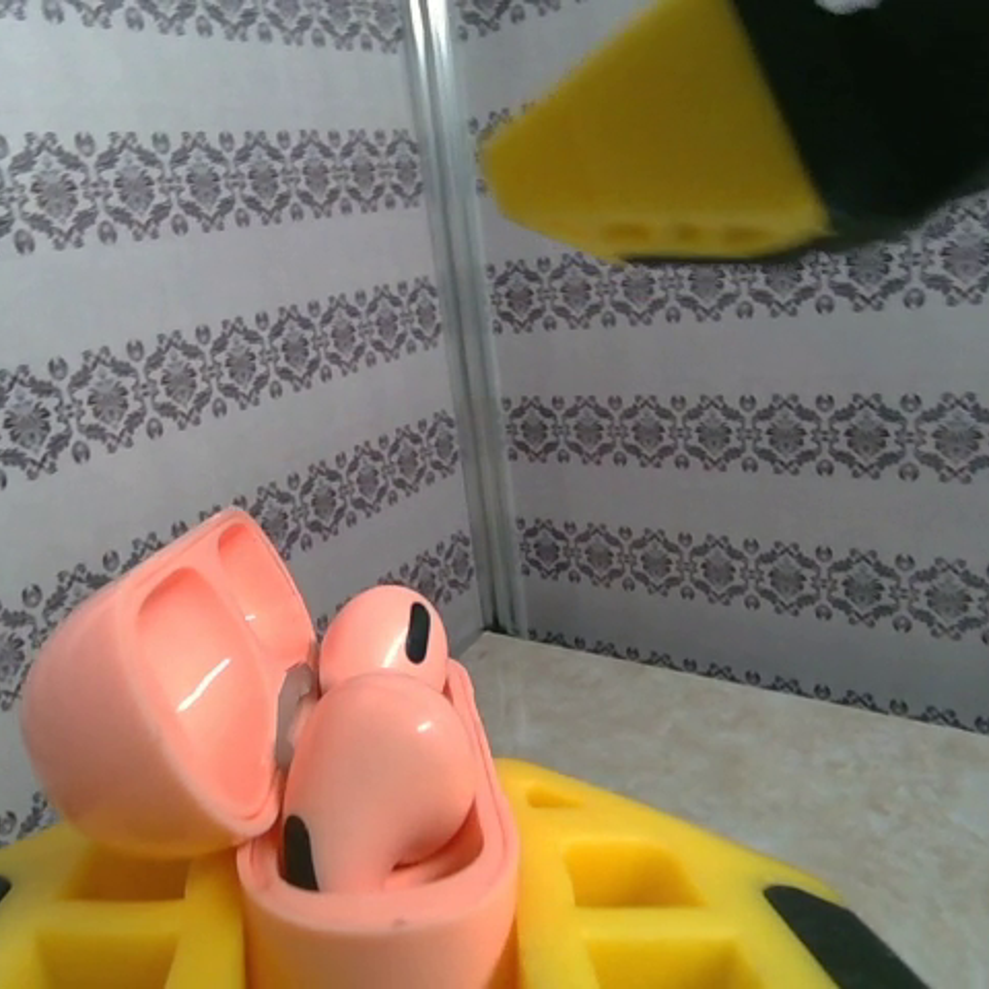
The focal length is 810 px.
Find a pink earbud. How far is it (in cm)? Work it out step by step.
Location: (378, 792)
Edges: (288, 780), (473, 786)
Size in pixels = √((473 − 288)² + (786 − 780)²) = 185 px
True size ≈ 1.4 cm
Distance = focal length × true size / size in pixels = 810 × 1.4 / 185 = 6.1 cm
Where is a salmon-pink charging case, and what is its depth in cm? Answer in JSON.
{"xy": [153, 705], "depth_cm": 5.4}
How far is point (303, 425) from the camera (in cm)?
68.7
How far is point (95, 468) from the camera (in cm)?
54.5
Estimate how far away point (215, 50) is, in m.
0.591
